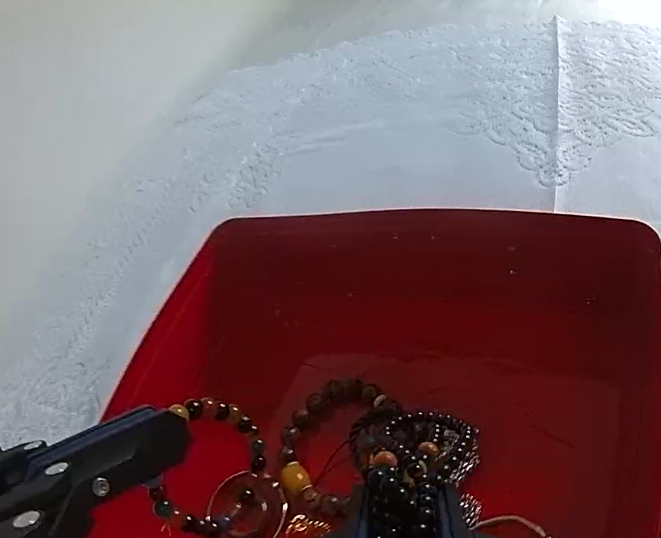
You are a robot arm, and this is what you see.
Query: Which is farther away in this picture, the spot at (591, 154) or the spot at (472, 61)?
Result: The spot at (472, 61).
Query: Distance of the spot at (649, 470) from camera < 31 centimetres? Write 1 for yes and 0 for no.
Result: 1
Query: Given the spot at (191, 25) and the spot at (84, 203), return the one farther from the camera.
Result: The spot at (191, 25).
